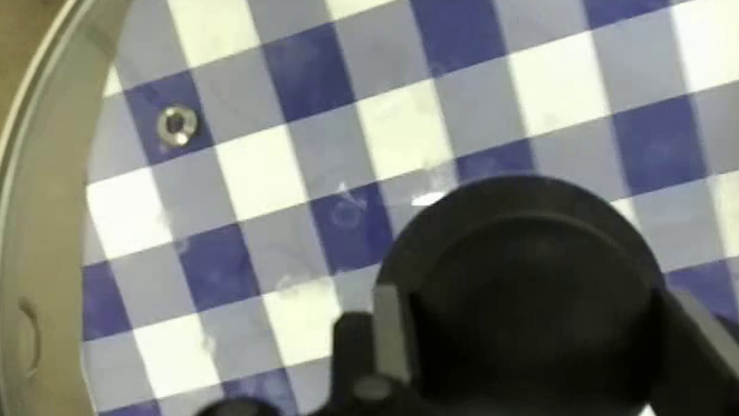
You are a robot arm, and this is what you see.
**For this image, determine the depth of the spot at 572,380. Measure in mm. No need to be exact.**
155

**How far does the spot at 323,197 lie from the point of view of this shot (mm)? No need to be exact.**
474

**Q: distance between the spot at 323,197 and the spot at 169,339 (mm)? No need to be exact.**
124

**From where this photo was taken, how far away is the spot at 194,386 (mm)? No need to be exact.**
504

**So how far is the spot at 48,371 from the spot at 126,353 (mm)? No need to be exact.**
302

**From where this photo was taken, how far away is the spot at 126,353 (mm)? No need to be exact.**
506

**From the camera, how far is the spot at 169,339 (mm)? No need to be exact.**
501

